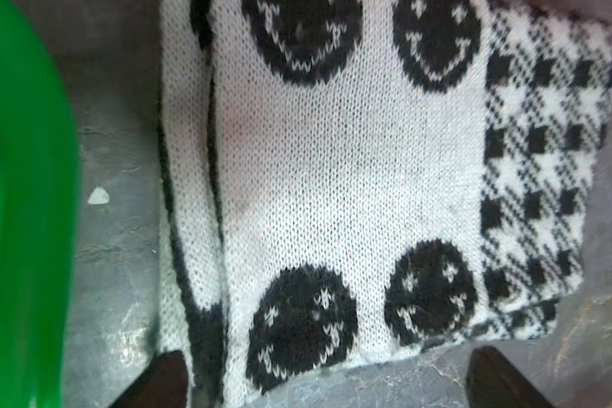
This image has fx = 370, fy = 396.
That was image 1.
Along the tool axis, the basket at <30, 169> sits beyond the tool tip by 0.8 inches.
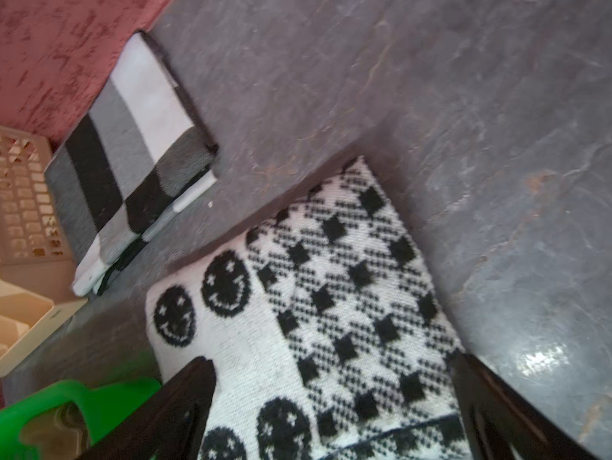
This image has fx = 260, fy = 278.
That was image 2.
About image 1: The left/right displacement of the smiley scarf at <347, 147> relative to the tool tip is 0.4 inches right.
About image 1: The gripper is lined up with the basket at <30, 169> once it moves 3.0 inches left and 1.6 inches up.
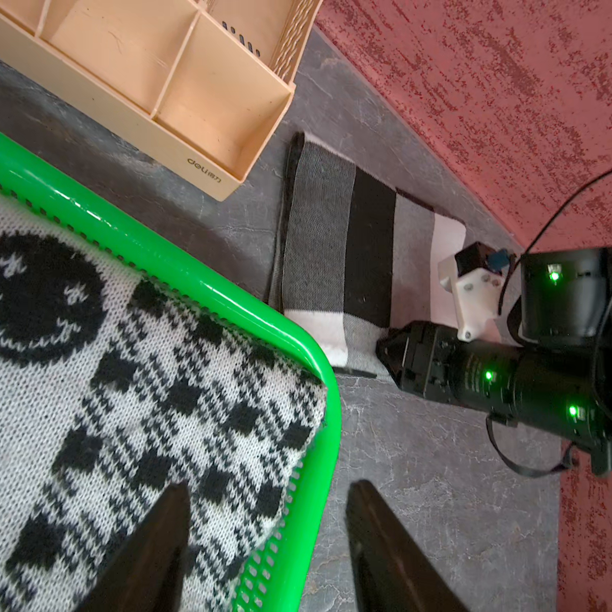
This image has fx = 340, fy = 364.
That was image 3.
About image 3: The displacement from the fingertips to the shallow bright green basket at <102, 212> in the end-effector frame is 3.6 inches left, 1.8 inches up and 5.0 inches forward.
